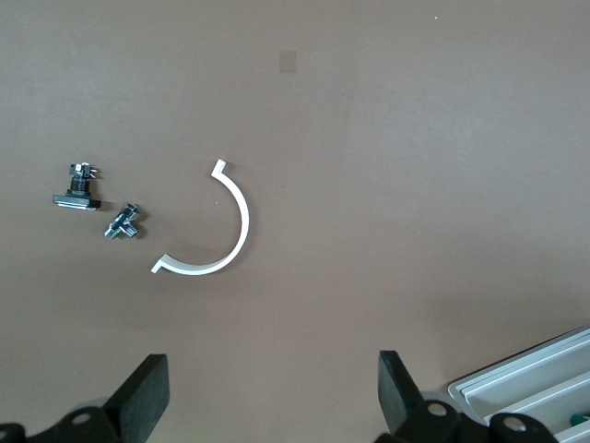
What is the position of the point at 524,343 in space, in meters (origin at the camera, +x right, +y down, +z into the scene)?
(0.373, 0.195, 0.584)

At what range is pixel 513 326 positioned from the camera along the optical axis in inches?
22.73

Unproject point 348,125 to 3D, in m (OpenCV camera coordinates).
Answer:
(0.072, -0.142, 0.507)

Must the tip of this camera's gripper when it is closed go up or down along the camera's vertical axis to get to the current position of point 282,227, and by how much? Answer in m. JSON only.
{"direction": "up", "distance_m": 0.059}

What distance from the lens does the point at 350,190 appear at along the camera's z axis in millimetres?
526

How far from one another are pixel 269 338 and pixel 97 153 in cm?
37.7

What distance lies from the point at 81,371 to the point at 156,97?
448 mm

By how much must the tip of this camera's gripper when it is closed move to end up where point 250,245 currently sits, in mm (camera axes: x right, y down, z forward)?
(-61, -31, 375)

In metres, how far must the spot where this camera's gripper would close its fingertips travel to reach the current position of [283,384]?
0.468

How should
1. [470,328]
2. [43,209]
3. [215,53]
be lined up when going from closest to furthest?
[215,53] < [43,209] < [470,328]

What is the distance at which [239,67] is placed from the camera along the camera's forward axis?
19.21 inches

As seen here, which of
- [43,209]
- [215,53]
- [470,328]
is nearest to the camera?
[215,53]

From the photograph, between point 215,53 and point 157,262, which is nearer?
point 215,53

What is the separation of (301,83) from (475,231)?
1.112 ft

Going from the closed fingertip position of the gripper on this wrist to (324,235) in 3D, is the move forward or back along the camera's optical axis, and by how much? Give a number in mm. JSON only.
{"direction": "forward", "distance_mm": 375}

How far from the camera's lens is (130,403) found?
117mm

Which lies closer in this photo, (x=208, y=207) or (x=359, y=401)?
(x=208, y=207)

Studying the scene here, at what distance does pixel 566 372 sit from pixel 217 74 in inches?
27.15

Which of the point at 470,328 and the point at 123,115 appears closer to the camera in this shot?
the point at 123,115

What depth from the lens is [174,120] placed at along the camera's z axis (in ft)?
1.639

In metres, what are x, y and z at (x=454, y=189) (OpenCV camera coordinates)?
(0.234, -0.053, 0.529)

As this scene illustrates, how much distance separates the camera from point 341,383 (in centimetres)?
59.0

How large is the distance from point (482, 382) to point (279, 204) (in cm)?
43.4

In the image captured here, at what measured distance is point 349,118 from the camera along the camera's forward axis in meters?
0.505

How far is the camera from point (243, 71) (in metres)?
0.489

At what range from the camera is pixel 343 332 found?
572 millimetres

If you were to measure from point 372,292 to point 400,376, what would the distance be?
445 mm
